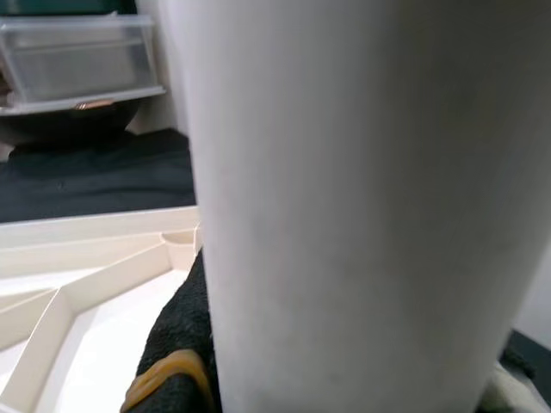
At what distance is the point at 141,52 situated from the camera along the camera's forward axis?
74.6 cm

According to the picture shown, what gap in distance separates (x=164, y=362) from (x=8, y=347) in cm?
28.1

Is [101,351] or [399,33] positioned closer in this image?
[399,33]

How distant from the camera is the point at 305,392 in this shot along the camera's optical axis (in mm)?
60

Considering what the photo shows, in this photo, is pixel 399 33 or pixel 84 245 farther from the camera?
pixel 84 245

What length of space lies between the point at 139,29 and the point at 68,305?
63.4cm

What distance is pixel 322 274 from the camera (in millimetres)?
50

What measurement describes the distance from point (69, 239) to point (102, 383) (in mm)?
193

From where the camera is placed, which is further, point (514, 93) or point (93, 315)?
point (93, 315)

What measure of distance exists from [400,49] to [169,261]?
33.8 centimetres

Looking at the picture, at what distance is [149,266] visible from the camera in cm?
33.3

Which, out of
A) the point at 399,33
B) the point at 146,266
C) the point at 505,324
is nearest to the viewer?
the point at 399,33

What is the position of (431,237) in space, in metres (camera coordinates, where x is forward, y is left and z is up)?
(0.047, -0.021, -0.005)

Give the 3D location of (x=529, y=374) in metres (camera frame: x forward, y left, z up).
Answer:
(0.065, -0.047, -0.032)

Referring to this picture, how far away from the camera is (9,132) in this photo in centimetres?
70.0

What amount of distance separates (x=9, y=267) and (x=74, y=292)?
0.115 meters

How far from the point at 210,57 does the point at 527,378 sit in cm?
7.8

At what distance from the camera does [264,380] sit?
6.2 centimetres

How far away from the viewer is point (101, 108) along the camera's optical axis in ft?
2.396

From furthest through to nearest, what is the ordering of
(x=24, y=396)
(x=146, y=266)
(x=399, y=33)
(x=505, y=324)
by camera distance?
(x=146, y=266) > (x=24, y=396) > (x=505, y=324) > (x=399, y=33)

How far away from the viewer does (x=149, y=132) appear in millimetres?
802

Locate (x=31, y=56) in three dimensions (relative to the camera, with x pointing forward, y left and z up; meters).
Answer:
(0.642, 0.454, 0.271)

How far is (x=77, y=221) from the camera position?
15.13 inches
